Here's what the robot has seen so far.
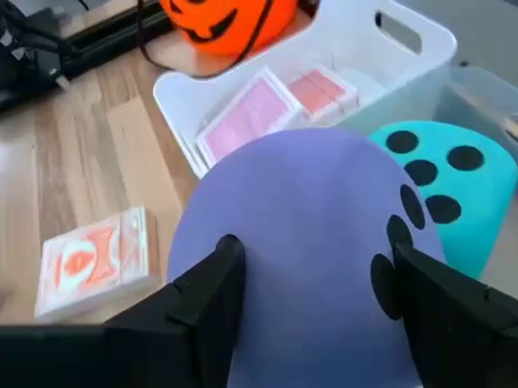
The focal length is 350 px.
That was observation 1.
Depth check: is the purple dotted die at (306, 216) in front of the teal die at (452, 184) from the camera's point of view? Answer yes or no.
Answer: Yes.
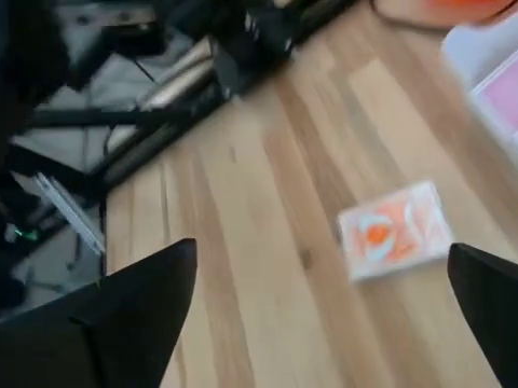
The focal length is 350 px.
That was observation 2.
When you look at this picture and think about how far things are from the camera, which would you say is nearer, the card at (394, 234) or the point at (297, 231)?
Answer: card at (394, 234)
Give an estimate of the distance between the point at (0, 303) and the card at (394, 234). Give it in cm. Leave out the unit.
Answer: 154.3
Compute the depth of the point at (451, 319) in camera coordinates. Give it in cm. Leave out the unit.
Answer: 26.4
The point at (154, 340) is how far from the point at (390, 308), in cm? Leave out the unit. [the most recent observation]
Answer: 26.1
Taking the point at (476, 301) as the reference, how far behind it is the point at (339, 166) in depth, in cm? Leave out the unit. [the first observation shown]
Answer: 4.1
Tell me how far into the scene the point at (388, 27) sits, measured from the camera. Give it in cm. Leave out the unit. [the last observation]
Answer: 40.8
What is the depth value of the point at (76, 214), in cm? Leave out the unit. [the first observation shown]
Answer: 34.9
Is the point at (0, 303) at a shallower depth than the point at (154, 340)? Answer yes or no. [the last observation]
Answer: No.
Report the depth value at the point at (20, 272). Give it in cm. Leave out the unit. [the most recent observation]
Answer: 147.7
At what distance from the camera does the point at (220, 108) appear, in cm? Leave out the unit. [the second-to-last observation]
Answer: 32.4
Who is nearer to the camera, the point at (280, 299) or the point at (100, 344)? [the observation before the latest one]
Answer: point at (100, 344)
